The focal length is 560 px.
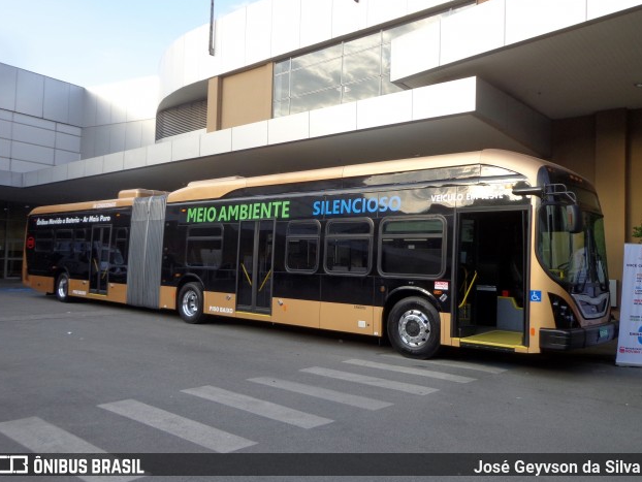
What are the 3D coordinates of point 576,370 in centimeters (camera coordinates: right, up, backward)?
(433, -219, -952)

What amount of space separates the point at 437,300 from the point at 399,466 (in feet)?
16.1

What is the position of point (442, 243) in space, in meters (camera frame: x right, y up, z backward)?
(2.04, -0.03, -9.43)

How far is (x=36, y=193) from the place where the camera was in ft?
98.8

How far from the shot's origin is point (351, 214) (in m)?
10.8

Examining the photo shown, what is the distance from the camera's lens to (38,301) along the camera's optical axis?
19565 millimetres

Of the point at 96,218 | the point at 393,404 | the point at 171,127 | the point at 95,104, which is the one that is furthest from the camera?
the point at 95,104

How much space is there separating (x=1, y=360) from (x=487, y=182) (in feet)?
27.2

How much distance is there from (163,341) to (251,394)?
15.8 feet

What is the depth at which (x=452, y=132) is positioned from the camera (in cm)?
1392

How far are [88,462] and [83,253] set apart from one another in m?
14.5

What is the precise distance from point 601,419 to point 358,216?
552cm

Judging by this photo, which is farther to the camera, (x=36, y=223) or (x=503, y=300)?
(x=36, y=223)

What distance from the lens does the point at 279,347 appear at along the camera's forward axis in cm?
1100

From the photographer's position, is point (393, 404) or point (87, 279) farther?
point (87, 279)

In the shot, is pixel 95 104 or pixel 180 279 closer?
pixel 180 279

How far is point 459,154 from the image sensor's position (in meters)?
9.63

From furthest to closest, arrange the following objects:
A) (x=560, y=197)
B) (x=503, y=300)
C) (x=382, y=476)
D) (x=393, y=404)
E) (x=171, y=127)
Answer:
(x=171, y=127), (x=503, y=300), (x=560, y=197), (x=393, y=404), (x=382, y=476)

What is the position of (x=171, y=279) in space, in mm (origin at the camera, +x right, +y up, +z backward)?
(-3939, -1008, -14741)

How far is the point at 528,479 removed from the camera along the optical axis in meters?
4.59

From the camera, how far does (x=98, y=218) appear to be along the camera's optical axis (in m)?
17.5

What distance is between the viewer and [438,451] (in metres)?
5.12

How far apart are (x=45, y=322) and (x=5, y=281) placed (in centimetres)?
2216
